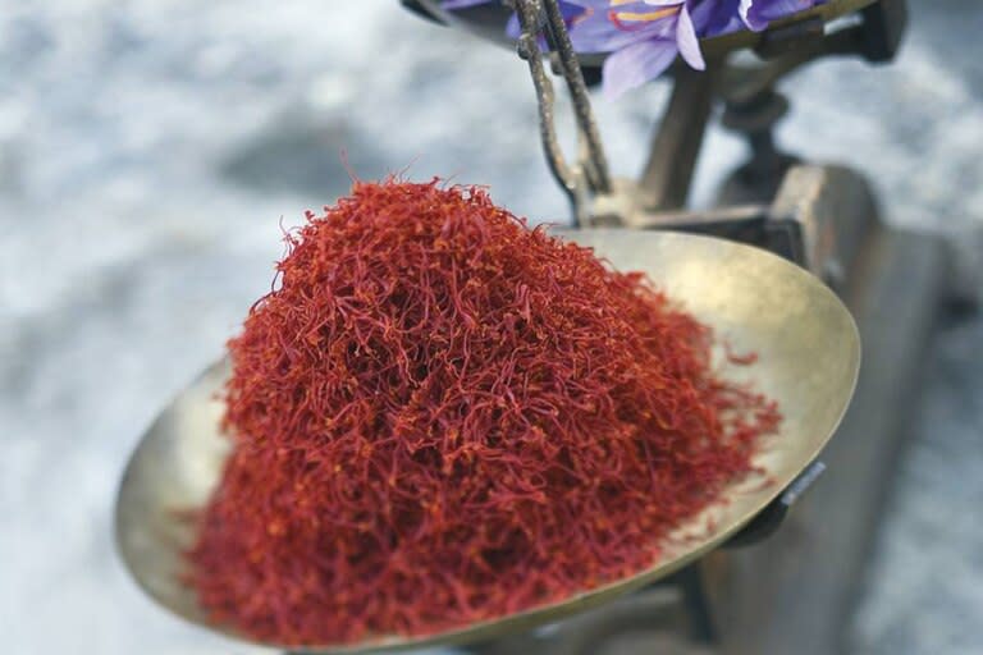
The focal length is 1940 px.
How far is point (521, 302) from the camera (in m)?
0.605
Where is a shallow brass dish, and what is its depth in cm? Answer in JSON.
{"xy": [689, 276], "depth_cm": 72.2}
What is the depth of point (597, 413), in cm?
63.3
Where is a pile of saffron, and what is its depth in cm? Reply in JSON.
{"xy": [455, 425], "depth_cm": 61.3}
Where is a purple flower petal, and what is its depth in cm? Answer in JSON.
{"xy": [636, 65], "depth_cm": 66.7}
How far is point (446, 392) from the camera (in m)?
0.608
